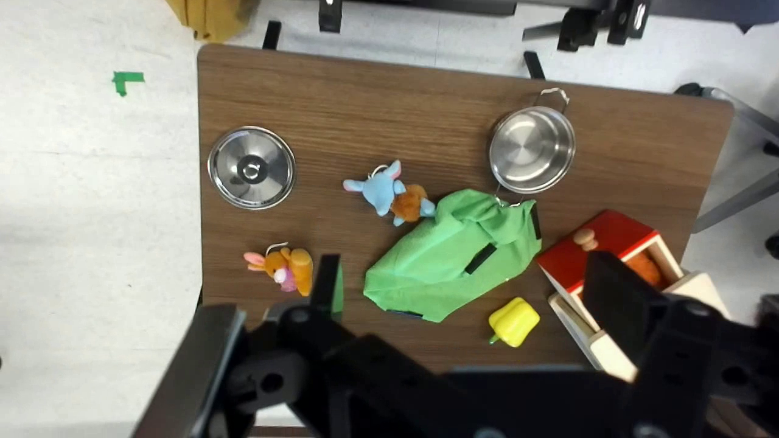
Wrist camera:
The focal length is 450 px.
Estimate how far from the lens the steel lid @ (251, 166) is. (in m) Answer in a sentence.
The z-distance from the camera to the steel lid @ (251, 166) is 0.512 metres.
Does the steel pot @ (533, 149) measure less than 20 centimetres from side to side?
yep
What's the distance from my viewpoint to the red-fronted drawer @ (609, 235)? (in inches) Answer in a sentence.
The distance from the camera to the red-fronted drawer @ (609, 235) is 21.7 inches.
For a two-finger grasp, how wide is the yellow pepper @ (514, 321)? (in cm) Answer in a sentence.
The span of the yellow pepper @ (514, 321) from edge to edge is 7.5 centimetres.
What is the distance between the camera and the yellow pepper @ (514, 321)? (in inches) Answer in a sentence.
The distance from the camera to the yellow pepper @ (514, 321) is 23.6 inches.
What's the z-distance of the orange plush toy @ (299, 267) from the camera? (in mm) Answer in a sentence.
From the lens, the orange plush toy @ (299, 267) is about 530 millimetres away.
